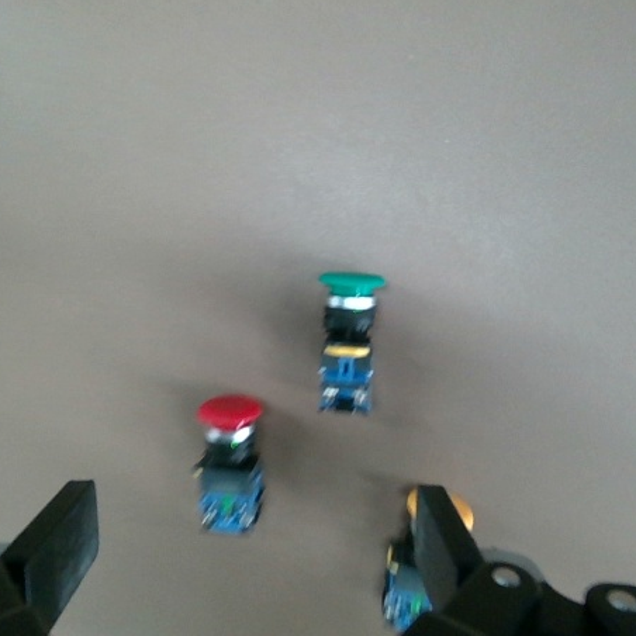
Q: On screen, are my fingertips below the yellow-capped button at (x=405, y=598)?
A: No.
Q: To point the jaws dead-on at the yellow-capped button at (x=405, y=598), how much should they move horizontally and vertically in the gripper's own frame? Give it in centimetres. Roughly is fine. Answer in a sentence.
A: The alignment correction needed for the yellow-capped button at (x=405, y=598) in gripper coordinates is 8 centimetres right and 13 centimetres down.
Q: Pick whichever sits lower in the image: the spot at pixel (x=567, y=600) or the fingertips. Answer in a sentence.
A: The spot at pixel (x=567, y=600) is lower in the image.
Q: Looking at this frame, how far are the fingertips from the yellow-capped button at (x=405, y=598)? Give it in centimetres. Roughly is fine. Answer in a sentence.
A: The yellow-capped button at (x=405, y=598) is located 21 centimetres from the end effector's fingertips.
